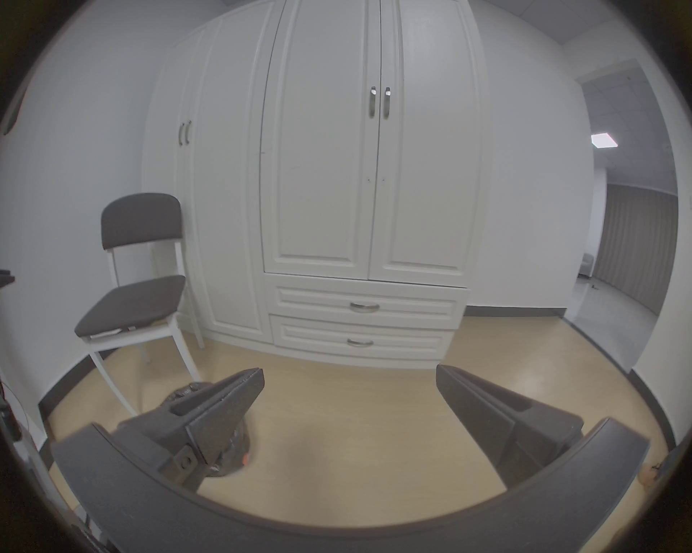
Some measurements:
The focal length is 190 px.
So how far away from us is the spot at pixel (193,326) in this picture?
About 76.4 cm
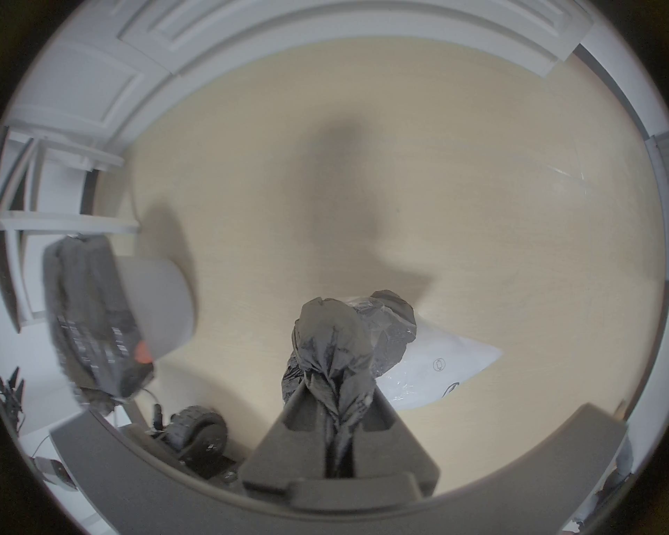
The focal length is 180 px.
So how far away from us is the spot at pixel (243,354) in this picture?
About 25.2 cm
